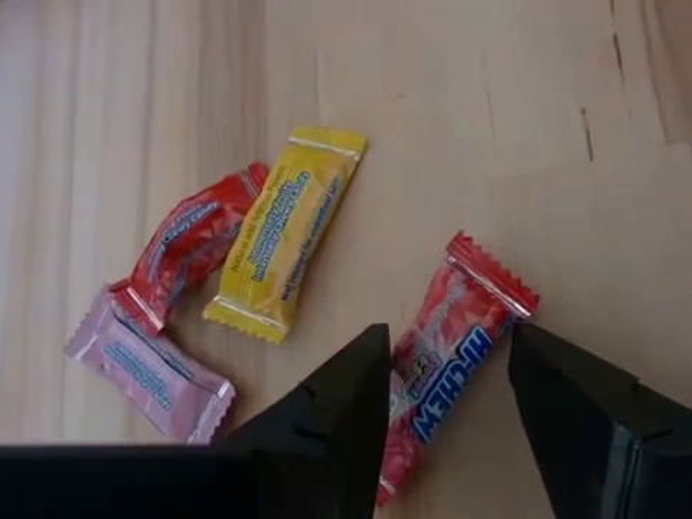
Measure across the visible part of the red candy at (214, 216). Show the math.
True span ≈ 5.6 cm
Edge pixels: (125, 314), (263, 164)
Span in pixels = sqrt((263 - 125)^2 + (314 - 164)^2) = 204 px
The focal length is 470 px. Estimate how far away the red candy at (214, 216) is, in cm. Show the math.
Depth = focal length * true span / span in pixels = 470 * 5.6 / 204 = 12.9 cm
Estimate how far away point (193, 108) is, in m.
0.14
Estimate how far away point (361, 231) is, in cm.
11.6
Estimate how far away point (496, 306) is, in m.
0.10
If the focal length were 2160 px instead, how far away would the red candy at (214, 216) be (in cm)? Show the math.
Depth = focal length * true span / span in pixels = 2160 * 5.6 / 204 = 59.3 cm
